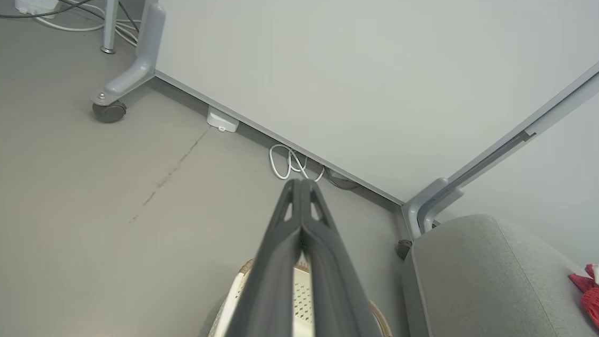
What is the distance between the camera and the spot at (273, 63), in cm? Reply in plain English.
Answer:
The estimated depth of the spot at (273, 63) from the camera is 67.3 cm.
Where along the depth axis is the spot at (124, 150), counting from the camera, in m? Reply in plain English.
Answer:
From the viewpoint of this photo, the spot at (124, 150) is 0.602 m away.
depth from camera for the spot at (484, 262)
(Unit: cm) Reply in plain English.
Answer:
From the viewpoint of this photo, the spot at (484, 262) is 51.4 cm away.
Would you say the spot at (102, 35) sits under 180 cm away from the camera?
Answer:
yes
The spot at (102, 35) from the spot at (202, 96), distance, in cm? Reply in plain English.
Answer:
The 3D distance between the spot at (102, 35) and the spot at (202, 96) comes to 41.7 cm.
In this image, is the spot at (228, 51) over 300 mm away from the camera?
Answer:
yes
